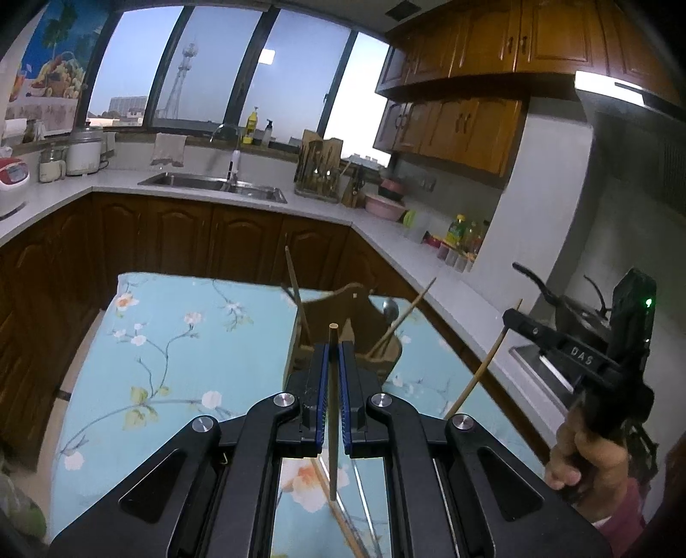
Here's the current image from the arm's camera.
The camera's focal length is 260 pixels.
Looking at the floral-clothed counter seen at (171, 343) and the surface at (177, 242), what sits nearer the lens is the floral-clothed counter seen at (171, 343).
Along the camera's viewing axis, the wooden holder seen at (365, 313) is 0.38 m out.
Relative to the camera, the surface at (301, 156) sits at a depth of 1.47 m.
Between the surface at (517, 340) and the surface at (165, 285), the more distant from the lens is the surface at (517, 340).
Relative to the camera, the surface at (449, 259) sits at a depth of 1.14 m.
